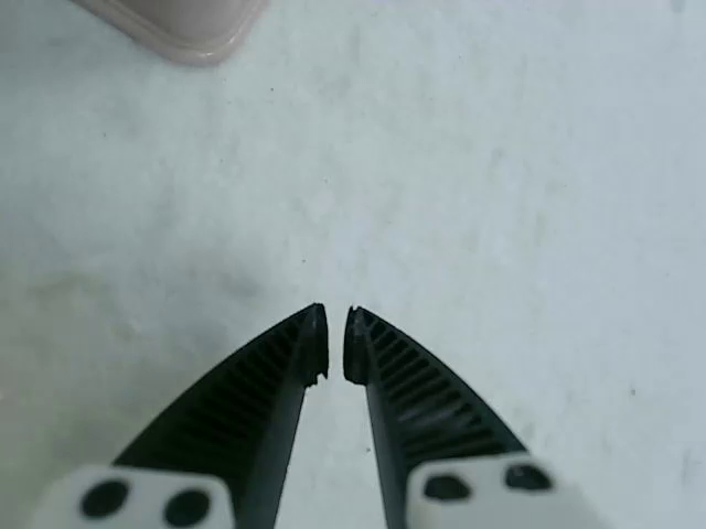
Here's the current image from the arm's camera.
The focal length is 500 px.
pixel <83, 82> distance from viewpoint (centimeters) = 17.4
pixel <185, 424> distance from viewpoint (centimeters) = 9.2
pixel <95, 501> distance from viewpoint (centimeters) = 7.1
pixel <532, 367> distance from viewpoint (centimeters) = 23.3
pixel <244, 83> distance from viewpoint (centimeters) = 19.7
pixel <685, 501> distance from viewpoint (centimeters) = 26.0
